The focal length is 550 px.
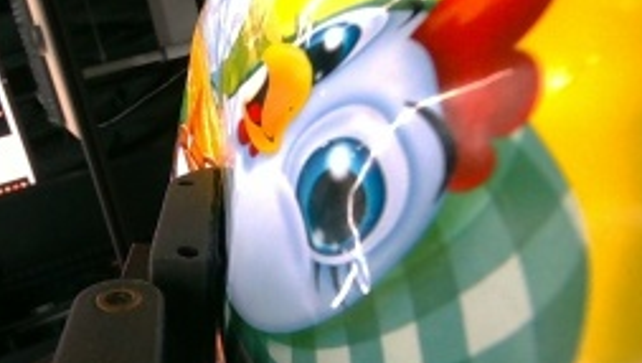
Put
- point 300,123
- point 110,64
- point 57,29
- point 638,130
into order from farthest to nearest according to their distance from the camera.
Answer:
point 110,64
point 57,29
point 300,123
point 638,130

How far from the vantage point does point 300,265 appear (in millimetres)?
73

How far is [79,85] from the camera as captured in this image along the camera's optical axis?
1.118 meters

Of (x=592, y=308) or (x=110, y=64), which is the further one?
(x=110, y=64)

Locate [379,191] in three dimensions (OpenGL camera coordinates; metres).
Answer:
(0.006, -0.001, -0.065)

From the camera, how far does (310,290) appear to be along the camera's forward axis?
0.233 ft

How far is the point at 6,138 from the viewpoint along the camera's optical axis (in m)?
1.484

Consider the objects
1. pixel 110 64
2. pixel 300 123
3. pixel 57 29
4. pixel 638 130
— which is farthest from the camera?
pixel 110 64

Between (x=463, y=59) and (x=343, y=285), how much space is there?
0.029m

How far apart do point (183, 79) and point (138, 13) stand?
26.9cm

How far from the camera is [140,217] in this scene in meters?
1.899

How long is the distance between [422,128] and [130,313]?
0.149ft

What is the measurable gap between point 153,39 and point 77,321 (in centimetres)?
176.0

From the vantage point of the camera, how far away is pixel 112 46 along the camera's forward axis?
1.638m

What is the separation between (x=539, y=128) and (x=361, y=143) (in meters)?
0.019

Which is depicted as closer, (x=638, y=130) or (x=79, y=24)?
(x=638, y=130)

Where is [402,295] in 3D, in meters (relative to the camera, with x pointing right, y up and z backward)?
(0.009, -0.013, -0.063)

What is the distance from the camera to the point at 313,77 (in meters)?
0.075

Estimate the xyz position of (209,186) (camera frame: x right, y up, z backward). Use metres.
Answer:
(-0.023, -0.001, -0.111)

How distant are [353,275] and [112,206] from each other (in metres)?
1.182

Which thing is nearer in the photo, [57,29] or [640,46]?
[640,46]

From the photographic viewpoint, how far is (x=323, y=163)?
0.233 ft

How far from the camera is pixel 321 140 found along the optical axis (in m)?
0.072
